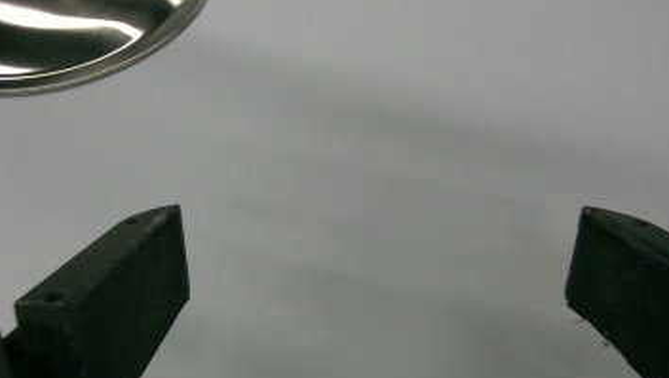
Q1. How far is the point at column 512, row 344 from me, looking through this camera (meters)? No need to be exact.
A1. 0.11 meters

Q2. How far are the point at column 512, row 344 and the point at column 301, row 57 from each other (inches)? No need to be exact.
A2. 5 inches

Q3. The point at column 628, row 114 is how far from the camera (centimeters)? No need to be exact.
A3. 15 centimeters

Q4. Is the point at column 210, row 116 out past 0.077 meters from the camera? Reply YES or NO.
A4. YES

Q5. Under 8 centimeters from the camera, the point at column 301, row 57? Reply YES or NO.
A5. NO

